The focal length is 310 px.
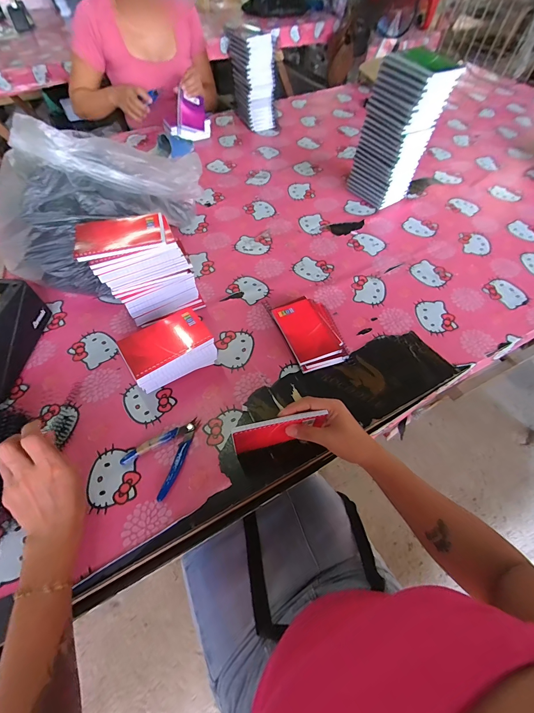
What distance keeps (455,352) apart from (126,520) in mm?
625

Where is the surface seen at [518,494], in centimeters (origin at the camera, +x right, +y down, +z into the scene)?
(113.4, 62.4, 139.6)

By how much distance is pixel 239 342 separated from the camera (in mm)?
594

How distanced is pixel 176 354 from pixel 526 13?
2.047 meters

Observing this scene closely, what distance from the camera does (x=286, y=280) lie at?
0.690 m

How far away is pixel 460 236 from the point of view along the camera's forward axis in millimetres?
786

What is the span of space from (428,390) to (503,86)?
1.630 m

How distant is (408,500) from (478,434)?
1.393 meters

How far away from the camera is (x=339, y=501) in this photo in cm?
64.3

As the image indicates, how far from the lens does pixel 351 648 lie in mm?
252

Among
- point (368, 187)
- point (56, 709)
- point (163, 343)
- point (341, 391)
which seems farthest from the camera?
point (368, 187)

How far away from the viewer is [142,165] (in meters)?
0.595

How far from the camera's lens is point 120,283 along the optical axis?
0.516 metres

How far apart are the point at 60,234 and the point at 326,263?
53.6cm

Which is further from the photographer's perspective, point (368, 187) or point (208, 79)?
point (208, 79)

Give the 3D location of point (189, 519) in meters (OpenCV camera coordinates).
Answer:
(-0.107, 0.226, 0.428)

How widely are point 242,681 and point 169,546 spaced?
22.7 cm

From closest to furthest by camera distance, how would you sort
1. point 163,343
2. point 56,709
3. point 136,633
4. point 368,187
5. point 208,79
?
point 56,709 → point 163,343 → point 368,187 → point 136,633 → point 208,79

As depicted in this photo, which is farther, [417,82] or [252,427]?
[417,82]

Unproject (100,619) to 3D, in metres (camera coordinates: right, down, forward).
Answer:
(-0.568, 0.894, 1.052)

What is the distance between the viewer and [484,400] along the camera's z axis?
1.616 meters

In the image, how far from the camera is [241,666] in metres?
0.456

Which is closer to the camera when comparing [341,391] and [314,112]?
[341,391]
